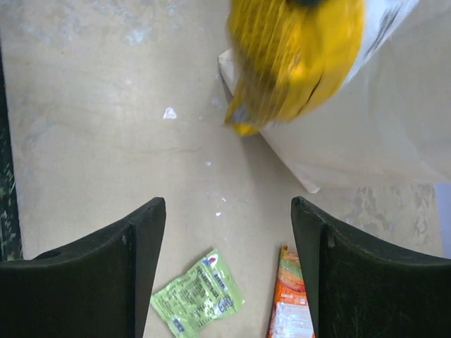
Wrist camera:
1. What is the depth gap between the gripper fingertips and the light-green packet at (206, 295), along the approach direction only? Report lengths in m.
0.020 m
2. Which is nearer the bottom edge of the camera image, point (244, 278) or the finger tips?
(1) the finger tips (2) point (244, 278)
(2)
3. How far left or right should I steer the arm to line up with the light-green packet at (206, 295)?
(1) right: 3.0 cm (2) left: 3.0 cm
(2)
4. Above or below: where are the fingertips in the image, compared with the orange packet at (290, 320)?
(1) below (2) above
(2)
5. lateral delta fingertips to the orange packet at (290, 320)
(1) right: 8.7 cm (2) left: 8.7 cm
(1)
